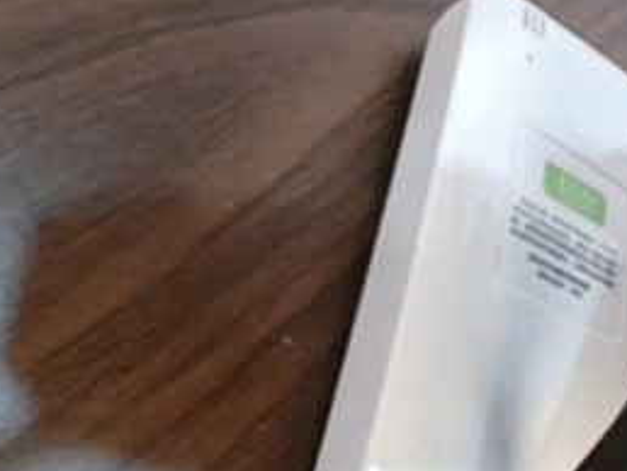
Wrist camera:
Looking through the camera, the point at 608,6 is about 20.2 cm away.
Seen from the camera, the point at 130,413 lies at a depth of 10.7 cm.
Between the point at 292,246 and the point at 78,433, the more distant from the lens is the point at 292,246.
